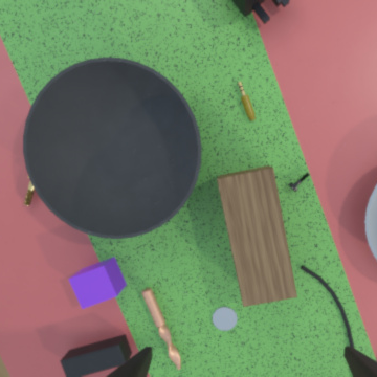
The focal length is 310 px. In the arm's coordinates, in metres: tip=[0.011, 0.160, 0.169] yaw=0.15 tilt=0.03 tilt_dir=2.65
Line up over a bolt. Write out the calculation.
Bolt: at (299, 182)
Spot straight below the gripper: (243, 271)
Error right in the image ≈ 0.054 m
Error up in the image ≈ 0.074 m
Image right, in the arm's axes = (cos(yaw), sin(yaw)) = (cos(0.15), sin(0.15)) = (0.989, 0.149)
Image up, in the arm's axes = (-sin(yaw), cos(yaw)) = (-0.149, 0.989)
Move = error right × image right + error up × image up = 0.054 × (0.989, 0.149) + 0.074 × (-0.149, 0.989) = (0.042, 0.081) m
Goal = tip + move = (0.011, 0.160) + (0.042, 0.081) = (0.053, 0.241) m
Distance to move = √(0.042² + 0.081²) = 0.091 m
Lined up already (within 0.02 m)? 0.091 ≥ 0.02, so no
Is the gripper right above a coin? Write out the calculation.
Coin: at (224, 318)
Spot straight below the gripper: (243, 271)
Error right in the image ≈ -0.018 m
Error up in the image ≈ -0.067 m
Image right, in the arm's axes = (cos(yaw), sin(yaw)) = (cos(0.15), sin(0.15)) = (0.989, 0.149)
Image up, in the arm's axes = (-sin(yaw), cos(yaw)) = (-0.149, 0.989)
Move = error right × image right + error up × image up = -0.018 × (0.989, 0.149) + (-0.067) × (-0.149, 0.989) = (-0.008, -0.069) m
Goal = tip + move = (0.011, 0.160) + (-0.008, -0.069) = (0.003, 0.091) m
Distance to move = √((-0.008)² + (-0.069)²) = 0.069 m
Lined up (within 0.02 m)? 0.069 ≥ 0.02, so no
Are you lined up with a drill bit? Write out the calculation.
Drill bit: at (161, 325)
Spot straight below the gripper: (243, 271)
Error right in the image ≈ -0.081 m
Error up in the image ≈ -0.071 m
Image right, in the arm's axes = (cos(yaw), sin(yaw)) = (cos(0.15), sin(0.15)) = (0.989, 0.149)
Image up, in the arm's axes = (-sin(yaw), cos(yaw)) = (-0.149, 0.989)
Move = error right × image right + error up × image up = -0.081 × (0.989, 0.149) + (-0.071) × (-0.149, 0.989) = (-0.070, -0.082) m
Goal = tip + move = (0.011, 0.160) + (-0.070, -0.082) = (-0.059, 0.078) m
Distance to move = √((-0.070)² + (-0.082)²) = 0.108 m
Lined up (within 0.02 m)? 0.108 ≥ 0.02, so no
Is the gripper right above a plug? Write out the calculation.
Plug: at (246, 103)
Spot straight below the gripper: (243, 271)
Error right in the image ≈ 0.004 m
Error up in the image ≈ 0.148 m
Image right, in the arm's axes = (cos(yaw), sin(yaw)) = (cos(0.15), sin(0.15)) = (0.989, 0.149)
Image up, in the arm's axes = (-sin(yaw), cos(yaw)) = (-0.149, 0.989)
Move = error right × image right + error up × image up = 0.004 × (0.989, 0.149) + 0.148 × (-0.149, 0.989) = (-0.018, 0.147) m
Goal = tip + move = (0.011, 0.160) + (-0.018, 0.147) = (-0.007, 0.307) m
Distance to move = √((-0.018)² + 0.147²) = 0.148 m
Lined up (within 0.02 m)? 0.148 ≥ 0.02, so no
